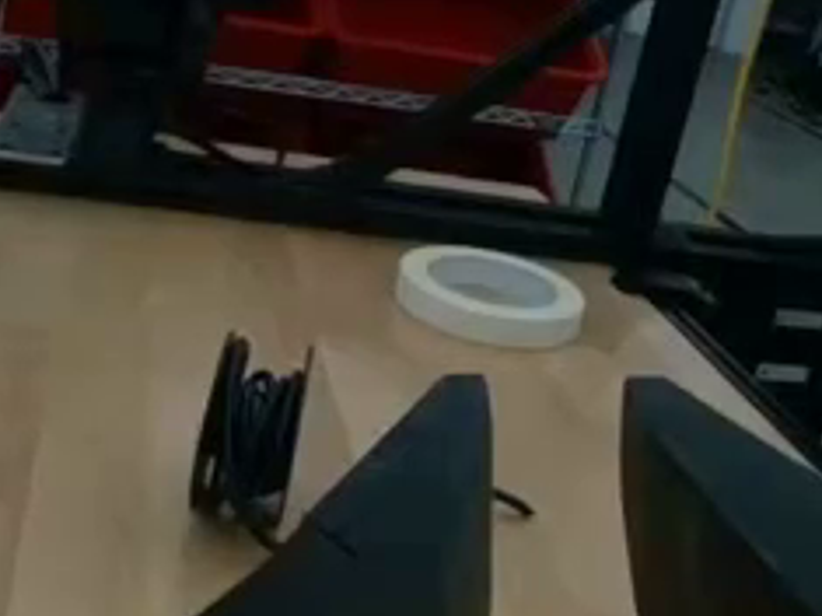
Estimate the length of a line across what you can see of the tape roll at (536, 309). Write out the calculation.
Physical size ≈ 10.7 cm
Edge pixels: (400, 280), (582, 317)
Apparent size = √((582 - 400)² + (317 - 280)²) = 186 px
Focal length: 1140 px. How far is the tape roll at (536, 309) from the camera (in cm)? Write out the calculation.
Depth = focal length · physical size / apparent size = 1140 · 10.7 / 186 = 65.6 cm
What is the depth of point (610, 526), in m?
0.487
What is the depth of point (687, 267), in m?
0.890
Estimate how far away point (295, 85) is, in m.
2.248
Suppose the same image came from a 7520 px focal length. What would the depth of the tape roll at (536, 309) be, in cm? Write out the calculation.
Depth = focal length · physical size / apparent size = 7520 · 10.7 / 186 = 432.6 cm
